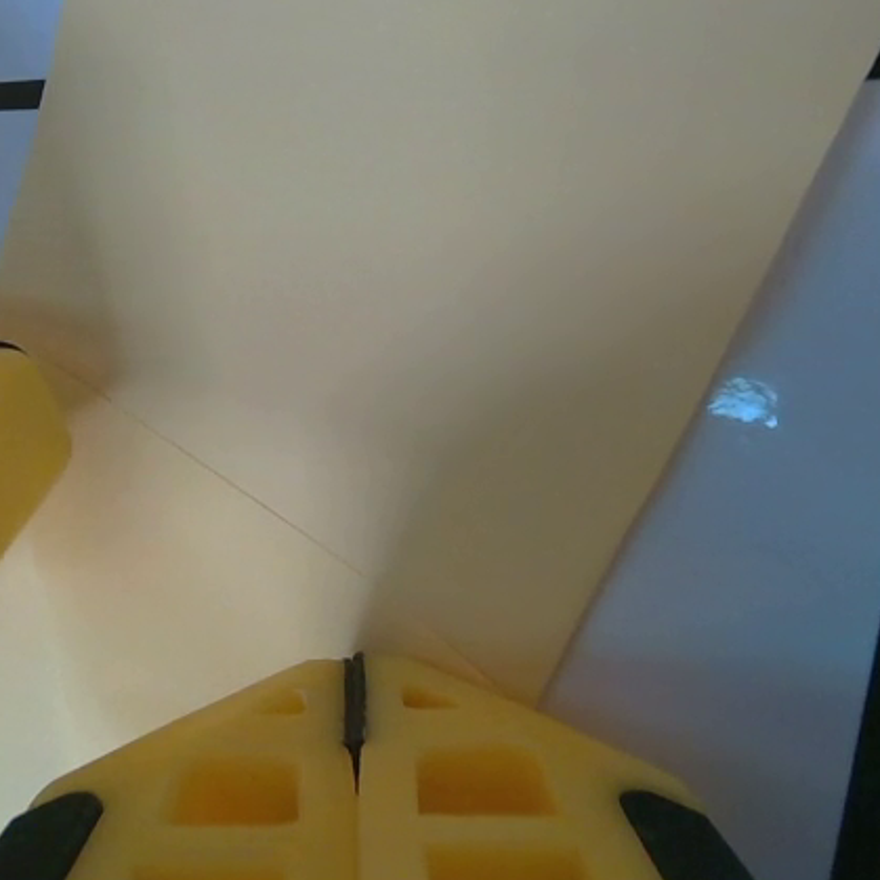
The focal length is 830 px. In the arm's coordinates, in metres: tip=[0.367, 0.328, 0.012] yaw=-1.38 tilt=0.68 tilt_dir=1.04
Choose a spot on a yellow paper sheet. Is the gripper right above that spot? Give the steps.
Yellow paper sheet: at (416, 181)
Spot straight below the gripper: (367, 699)
Offset right in the picture: about 0.009 m
Offset up in the picture: about 0.056 m
Picture right, in the arm's axes = (cos(yaw), sin(yaw)) = (cos(-1.38), sin(-1.38)) = (0.190, -0.982)
Picture up, in the arm's axes = (-sin(yaw), cos(yaw)) = (0.982, 0.190)
Move = offset right * picture right + offset up * picture up = 0.009 * (0.190, -0.982) + 0.056 * (0.982, 0.190) = (0.057, 0.002) m
New position = tip + move = (0.367, 0.328) + (0.057, 0.002) = (0.424, 0.330) m
Distance to move = sqrt(0.057^2 + 0.002^2) = 0.057 m
Lined up (within 0.02 m)? 0.057 >= 0.02, so no
